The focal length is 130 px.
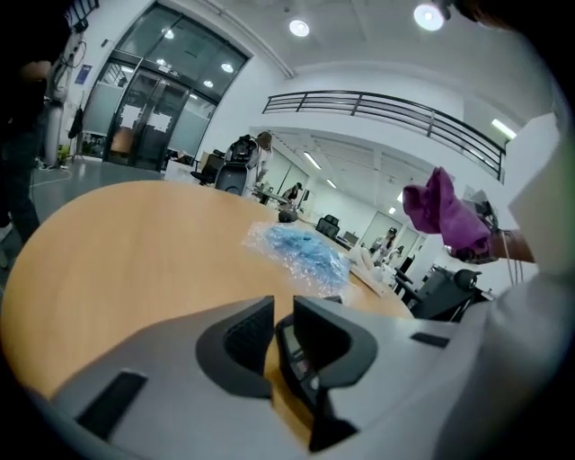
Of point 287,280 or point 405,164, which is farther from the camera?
point 405,164

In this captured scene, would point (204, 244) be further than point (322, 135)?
No

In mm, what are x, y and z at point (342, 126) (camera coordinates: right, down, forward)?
(1124, -2005, 2156)

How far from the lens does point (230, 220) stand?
1.261ft

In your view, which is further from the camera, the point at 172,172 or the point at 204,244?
the point at 172,172

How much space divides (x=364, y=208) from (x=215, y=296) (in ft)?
18.740

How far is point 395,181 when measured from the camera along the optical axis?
284.8cm

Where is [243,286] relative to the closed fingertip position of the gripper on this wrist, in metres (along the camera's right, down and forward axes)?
(-0.069, 0.031, 0.077)

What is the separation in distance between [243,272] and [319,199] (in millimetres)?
5959

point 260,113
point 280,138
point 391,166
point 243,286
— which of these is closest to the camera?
point 243,286

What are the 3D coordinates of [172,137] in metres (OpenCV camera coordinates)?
(-3.057, -2.498, 2.611)

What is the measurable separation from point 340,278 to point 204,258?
0.281 metres

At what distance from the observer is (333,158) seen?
3852 millimetres

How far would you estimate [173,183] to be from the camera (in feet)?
1.442

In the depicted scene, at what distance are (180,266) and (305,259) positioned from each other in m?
0.245

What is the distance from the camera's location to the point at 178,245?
0.191m

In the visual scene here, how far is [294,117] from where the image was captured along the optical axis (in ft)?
9.276

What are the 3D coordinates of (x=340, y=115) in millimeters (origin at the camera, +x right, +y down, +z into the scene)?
(1131, -2302, 2158)

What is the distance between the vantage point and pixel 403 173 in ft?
7.827

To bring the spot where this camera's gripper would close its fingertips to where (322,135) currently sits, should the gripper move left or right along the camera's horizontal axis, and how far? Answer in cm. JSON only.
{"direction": "right", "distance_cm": 81.9}

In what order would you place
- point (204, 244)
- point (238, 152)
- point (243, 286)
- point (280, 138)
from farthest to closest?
point (280, 138) → point (238, 152) → point (204, 244) → point (243, 286)

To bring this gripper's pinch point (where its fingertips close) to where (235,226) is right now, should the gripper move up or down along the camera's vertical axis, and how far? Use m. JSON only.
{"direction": "up", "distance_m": 0.059}

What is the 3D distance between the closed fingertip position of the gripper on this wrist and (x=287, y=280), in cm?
13.9

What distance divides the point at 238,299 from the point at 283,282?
9.3 cm

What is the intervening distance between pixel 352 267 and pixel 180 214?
52.5cm

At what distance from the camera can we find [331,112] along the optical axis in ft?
7.950

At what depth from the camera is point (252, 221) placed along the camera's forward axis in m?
0.458
